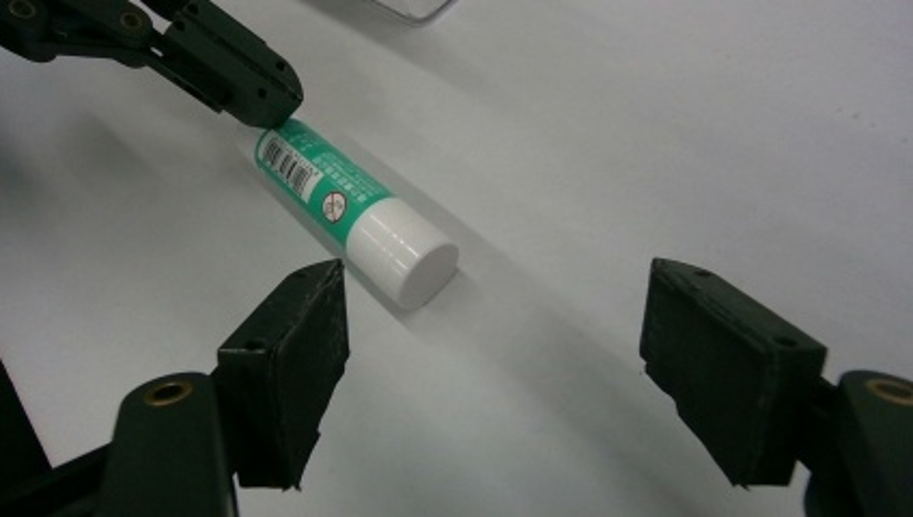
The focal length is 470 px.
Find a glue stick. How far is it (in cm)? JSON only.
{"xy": [397, 248], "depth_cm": 13.9}
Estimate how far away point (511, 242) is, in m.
0.158
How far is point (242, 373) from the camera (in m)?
0.066
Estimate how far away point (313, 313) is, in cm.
8.1
